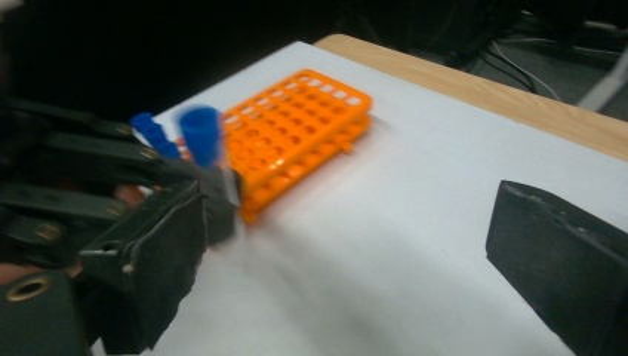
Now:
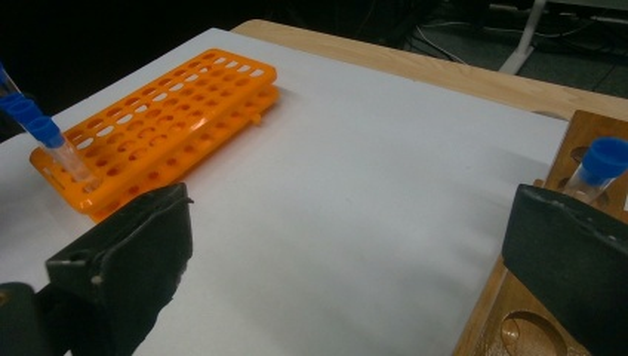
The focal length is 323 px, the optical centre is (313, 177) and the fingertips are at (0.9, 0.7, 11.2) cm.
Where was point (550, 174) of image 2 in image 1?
out of view
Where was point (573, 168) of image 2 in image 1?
out of view
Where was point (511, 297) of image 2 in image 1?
out of view
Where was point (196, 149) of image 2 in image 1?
[289, 174]
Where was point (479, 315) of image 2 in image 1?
out of view
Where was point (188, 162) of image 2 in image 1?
[280, 186]
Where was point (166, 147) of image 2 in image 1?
[264, 172]
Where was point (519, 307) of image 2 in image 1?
out of view
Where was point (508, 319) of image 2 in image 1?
out of view
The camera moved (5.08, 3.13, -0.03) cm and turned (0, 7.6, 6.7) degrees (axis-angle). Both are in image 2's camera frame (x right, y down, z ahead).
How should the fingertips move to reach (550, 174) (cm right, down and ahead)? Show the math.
Match in image 1: out of view, so can't triangulate
Depth ≈ 18.2 cm
Right of the camera = (x − centre x) × depth / focal length = (550 − 313) × 18.2 / 323 = 13.4 cm
Down from the camera = (y − centre y) × depth / focal length = (174 − 177) × 18.2 / 323 = -0.2 cm
Offset = (right, down, depth) − fingertips = (13.4, -0.2, 18.2) − (0.9, 0.7, 11.2) = (12.5, -0.9, 7.0) cm
Between the fingers? no
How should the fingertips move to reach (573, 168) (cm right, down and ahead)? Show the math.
Match in image 1: out of view, so can't triangulate
Depth ≈ 18.1 cm
Right of the camera ≈ 14.8 cm
Down from the camera ≈ -0.5 cm
Offset = (right, down, depth) − fingertips = (14.8, -0.5, 18.1) − (0.9, 0.7, 11.2) = (13.9, -1.2, 6.9) cm
Between the fingers? no
